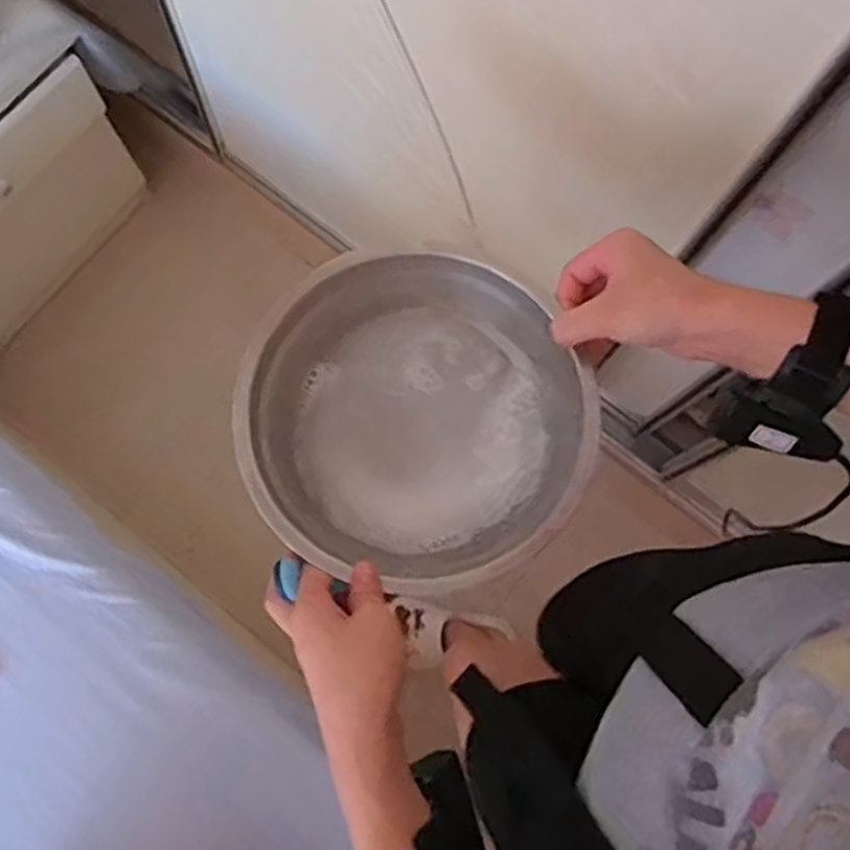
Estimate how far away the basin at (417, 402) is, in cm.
52.8
